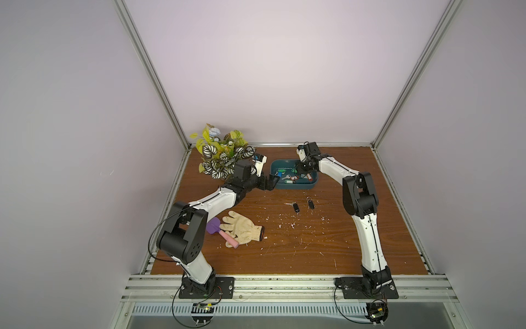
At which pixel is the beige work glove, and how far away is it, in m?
(236, 226), 0.900 m
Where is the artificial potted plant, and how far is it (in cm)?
(223, 156), 87.6 cm
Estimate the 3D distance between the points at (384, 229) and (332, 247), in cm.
25.4
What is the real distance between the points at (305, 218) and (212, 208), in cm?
52.4
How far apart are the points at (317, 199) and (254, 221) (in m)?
0.330
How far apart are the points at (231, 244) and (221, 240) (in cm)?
5.1
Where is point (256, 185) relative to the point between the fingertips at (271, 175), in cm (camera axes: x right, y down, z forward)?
-5.9, 3.2, -10.3
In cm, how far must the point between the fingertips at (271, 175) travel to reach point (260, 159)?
13.0
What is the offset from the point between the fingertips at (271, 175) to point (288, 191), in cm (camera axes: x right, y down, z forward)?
8.9, 9.1, 11.9
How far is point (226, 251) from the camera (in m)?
0.846
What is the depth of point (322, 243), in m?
0.862
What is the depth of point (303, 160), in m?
0.985
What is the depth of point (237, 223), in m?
0.909
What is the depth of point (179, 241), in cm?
47.1
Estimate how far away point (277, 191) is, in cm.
102.8
